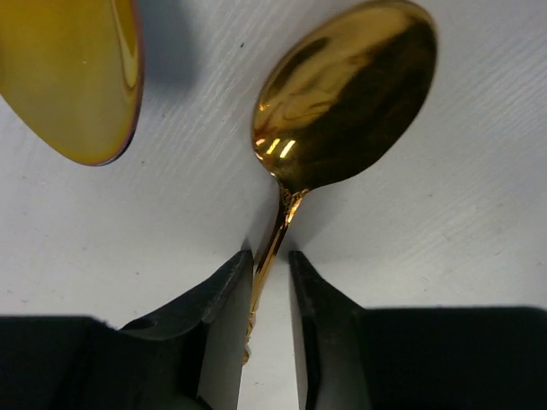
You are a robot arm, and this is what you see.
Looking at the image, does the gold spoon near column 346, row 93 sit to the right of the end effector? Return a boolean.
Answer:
true
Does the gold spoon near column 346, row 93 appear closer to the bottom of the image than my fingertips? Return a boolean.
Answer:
false
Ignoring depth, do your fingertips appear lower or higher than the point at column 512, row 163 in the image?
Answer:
lower
